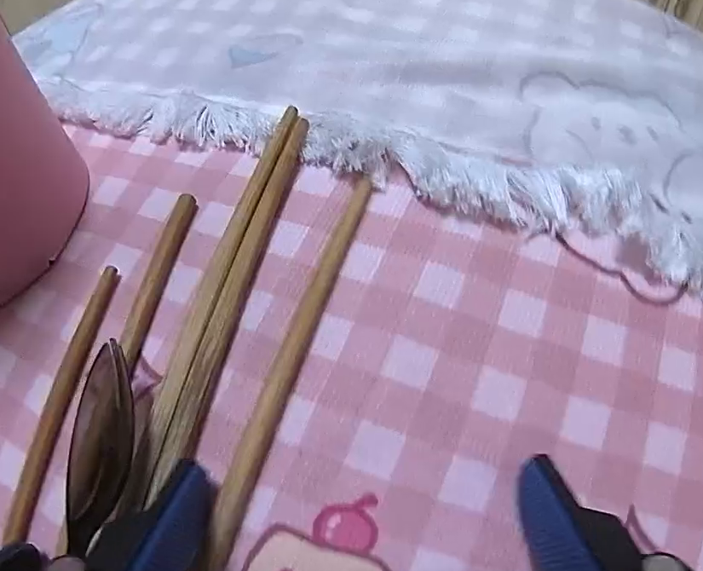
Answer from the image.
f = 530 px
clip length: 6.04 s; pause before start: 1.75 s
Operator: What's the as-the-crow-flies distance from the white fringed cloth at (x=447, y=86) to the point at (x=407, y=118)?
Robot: 0.025 metres.
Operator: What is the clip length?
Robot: 6.04 s
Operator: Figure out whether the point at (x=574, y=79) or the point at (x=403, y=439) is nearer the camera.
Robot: The point at (x=403, y=439).
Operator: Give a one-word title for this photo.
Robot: Utensils
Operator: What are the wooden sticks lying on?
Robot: A pink checked cloth
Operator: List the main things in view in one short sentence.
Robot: There are wooden chopsticks, dark translucent spoons, part of a pink container, a checked cloth with white fringe, and two gripper fingers.
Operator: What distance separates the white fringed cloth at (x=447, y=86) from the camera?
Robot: 0.183 metres.
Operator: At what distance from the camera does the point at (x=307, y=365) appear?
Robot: 0.136 metres.
